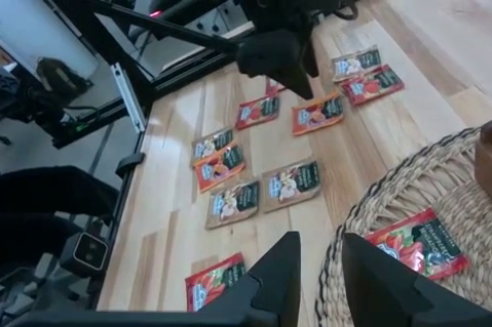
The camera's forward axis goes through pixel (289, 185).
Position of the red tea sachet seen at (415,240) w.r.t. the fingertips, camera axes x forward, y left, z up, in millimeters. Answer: (192, -103, -30)
